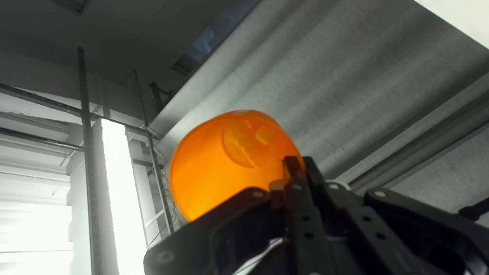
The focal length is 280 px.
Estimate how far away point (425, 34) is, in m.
1.17
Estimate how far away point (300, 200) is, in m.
0.11
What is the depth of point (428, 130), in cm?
107.2
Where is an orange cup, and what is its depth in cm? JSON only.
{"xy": [230, 154], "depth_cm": 19.5}
